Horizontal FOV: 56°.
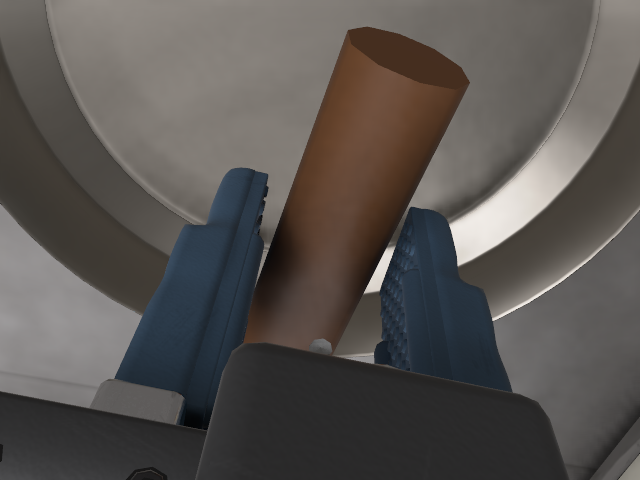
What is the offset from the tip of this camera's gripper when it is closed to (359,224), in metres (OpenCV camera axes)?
(0.006, -0.002, -0.032)

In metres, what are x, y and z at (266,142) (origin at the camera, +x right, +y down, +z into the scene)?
(-0.038, -0.069, 0.426)

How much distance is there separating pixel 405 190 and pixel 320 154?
0.062 ft

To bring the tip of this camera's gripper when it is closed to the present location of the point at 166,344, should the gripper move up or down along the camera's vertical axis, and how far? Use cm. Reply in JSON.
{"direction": "down", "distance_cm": 1.8}

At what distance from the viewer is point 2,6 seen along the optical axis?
1.191ft

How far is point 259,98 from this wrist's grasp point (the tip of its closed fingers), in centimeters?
27.1

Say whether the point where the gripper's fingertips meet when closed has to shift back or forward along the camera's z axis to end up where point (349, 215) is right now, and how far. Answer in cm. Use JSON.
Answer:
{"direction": "back", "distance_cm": 3.3}

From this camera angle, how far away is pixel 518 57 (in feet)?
1.281

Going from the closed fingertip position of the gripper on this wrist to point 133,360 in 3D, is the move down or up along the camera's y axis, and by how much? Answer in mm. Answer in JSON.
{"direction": "down", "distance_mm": 20}

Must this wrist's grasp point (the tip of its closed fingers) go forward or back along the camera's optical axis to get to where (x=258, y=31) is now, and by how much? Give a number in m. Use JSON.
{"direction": "forward", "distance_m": 0.225}

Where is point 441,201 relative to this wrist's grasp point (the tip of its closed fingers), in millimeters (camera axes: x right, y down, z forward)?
(89, -27, 293)

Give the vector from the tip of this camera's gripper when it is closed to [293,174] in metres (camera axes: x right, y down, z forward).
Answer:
(-0.021, -0.046, 0.282)

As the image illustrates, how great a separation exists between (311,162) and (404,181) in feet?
0.065

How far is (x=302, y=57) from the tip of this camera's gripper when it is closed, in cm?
26.2

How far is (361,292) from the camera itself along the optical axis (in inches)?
5.80

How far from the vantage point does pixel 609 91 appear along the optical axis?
0.390m

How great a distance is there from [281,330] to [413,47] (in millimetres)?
72

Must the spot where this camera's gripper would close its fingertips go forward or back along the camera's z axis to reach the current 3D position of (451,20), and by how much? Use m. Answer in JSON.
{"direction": "forward", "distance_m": 0.220}

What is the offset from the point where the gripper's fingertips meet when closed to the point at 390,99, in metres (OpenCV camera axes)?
(0.011, -0.024, -0.048)

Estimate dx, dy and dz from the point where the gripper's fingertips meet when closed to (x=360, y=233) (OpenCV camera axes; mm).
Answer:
(7, 0, -30)
